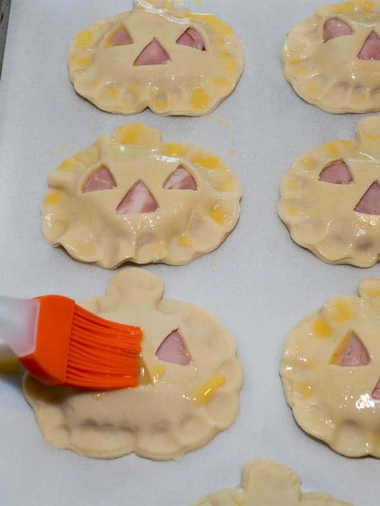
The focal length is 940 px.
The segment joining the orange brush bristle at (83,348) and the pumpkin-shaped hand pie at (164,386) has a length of 0.039 m.
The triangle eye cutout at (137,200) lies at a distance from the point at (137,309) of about 0.055 m.
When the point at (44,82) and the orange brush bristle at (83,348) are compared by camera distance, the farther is the point at (44,82).
